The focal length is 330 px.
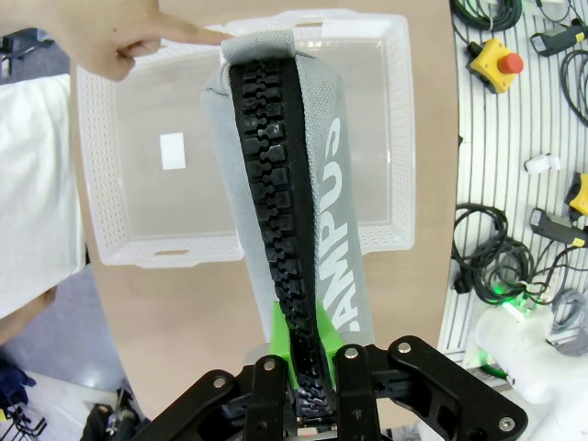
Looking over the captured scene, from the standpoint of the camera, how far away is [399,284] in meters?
0.495

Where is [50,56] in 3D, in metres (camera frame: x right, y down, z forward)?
(-1.194, -0.825, 1.156)

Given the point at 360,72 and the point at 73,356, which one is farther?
the point at 73,356

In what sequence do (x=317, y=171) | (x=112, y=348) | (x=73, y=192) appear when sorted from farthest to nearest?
(x=112, y=348), (x=73, y=192), (x=317, y=171)

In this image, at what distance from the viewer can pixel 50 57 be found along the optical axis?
1.158 meters

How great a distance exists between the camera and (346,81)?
0.414 metres

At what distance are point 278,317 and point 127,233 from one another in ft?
1.412

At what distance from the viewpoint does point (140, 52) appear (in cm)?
24.9

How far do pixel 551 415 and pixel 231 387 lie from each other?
56.7cm

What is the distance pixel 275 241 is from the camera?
114 mm

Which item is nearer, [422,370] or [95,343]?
[422,370]

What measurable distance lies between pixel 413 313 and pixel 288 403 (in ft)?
1.524

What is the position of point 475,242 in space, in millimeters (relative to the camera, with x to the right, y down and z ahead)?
(365, 33, 612)

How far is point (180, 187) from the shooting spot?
460 millimetres

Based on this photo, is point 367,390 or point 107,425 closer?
point 367,390

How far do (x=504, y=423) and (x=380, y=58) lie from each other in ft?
1.454

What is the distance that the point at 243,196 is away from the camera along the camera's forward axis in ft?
0.442

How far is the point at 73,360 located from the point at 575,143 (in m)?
2.572

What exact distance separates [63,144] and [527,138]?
0.868 meters

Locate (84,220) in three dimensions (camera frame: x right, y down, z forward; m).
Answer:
(-0.349, -0.009, 0.478)

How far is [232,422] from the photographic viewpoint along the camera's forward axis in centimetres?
10.1

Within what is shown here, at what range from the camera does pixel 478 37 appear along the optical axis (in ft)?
1.624

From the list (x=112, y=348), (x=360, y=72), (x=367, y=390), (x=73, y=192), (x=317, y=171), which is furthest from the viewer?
(x=112, y=348)
